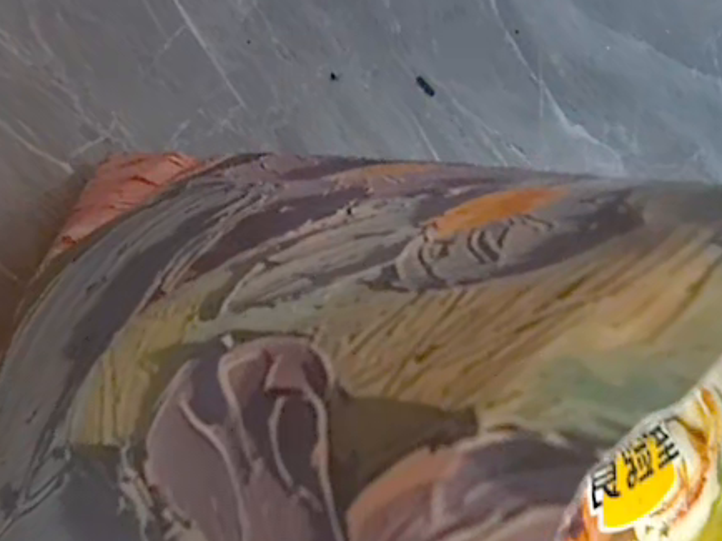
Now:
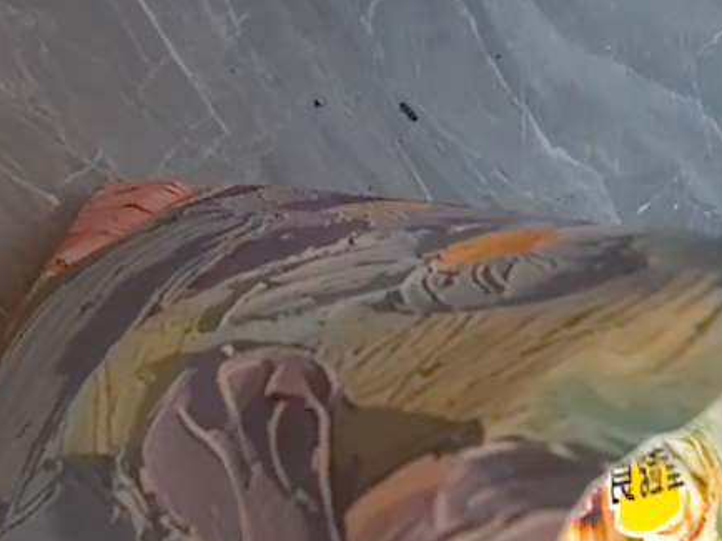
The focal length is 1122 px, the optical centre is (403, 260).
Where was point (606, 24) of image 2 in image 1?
[625, 1]
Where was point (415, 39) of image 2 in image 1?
[432, 13]
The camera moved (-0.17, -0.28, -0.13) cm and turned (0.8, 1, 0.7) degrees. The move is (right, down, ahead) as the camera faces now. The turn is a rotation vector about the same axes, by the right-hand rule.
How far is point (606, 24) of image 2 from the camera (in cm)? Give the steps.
Match in image 1: (625, 1)
Lens distortion: small, but non-square pixels can throw off triangulation
Estimated depth ≈ 55.3 cm
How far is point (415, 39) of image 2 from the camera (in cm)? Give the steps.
Match in image 1: (432, 13)
Lens distortion: small, but non-square pixels can throw off triangulation
Estimated depth ≈ 46.3 cm
